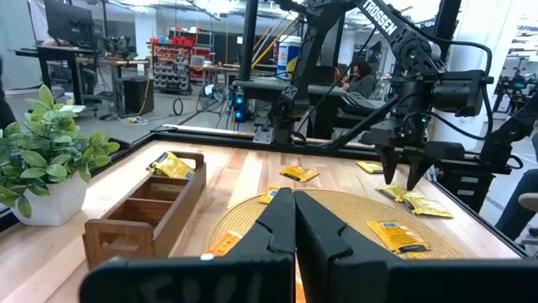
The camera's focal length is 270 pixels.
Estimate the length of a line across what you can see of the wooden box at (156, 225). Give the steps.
Actual size ~ 10.0 cm
Edges: (131, 193), (173, 246)
Size in pixels = sqrt((173 - 131)**2 + (246 - 193)**2) = 68 px
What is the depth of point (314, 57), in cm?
66.2
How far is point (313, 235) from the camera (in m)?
0.073
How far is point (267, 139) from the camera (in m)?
0.823
